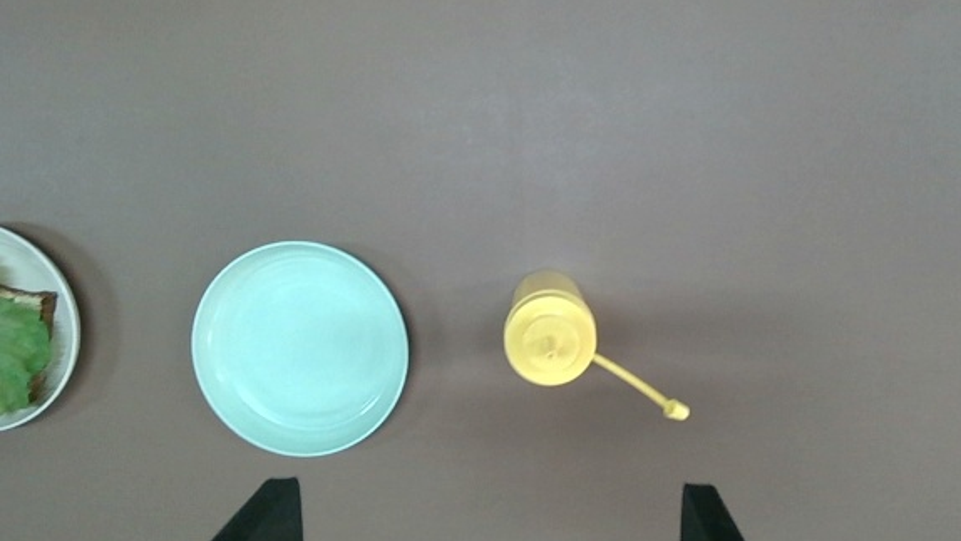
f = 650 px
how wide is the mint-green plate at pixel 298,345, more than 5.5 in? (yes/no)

Yes.

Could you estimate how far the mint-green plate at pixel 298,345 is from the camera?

23.6 in.

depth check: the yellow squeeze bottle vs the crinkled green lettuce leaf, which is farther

The crinkled green lettuce leaf.

